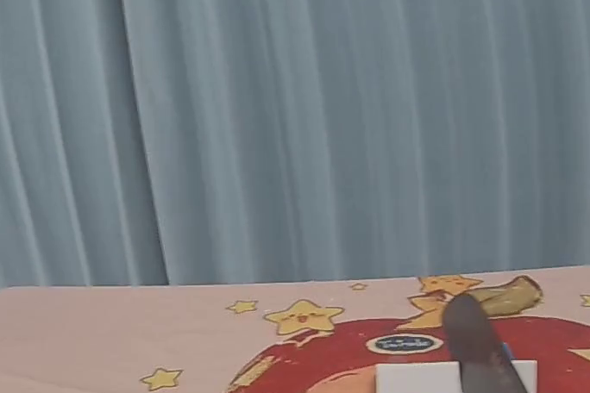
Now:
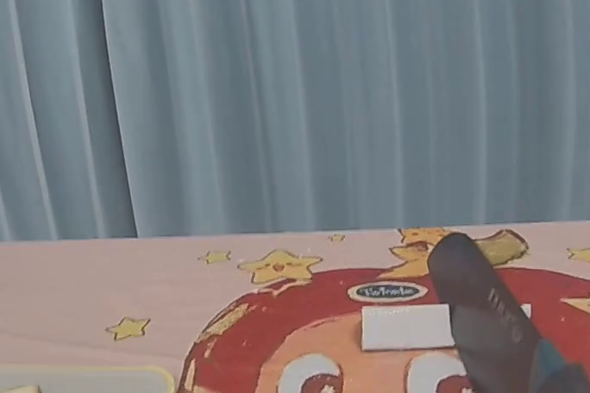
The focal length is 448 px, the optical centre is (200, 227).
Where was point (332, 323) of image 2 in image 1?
[351, 376]
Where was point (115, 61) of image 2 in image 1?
[144, 108]
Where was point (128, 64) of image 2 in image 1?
[157, 111]
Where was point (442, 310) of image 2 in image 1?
[452, 366]
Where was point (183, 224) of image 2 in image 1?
[212, 270]
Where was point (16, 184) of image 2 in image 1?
[50, 225]
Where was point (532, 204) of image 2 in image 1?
[556, 240]
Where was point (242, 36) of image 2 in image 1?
[267, 82]
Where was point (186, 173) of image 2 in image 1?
[215, 215]
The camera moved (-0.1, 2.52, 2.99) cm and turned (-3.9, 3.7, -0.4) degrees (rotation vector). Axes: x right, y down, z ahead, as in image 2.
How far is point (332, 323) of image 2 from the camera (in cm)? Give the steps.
Match in image 1: (351, 376)
Lens distortion: too large to triangulate
Estimated depth ≈ 33.0 cm
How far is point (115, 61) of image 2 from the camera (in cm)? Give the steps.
Match in image 1: (144, 108)
Lens distortion: too large to triangulate
Estimated depth ≈ 97.7 cm
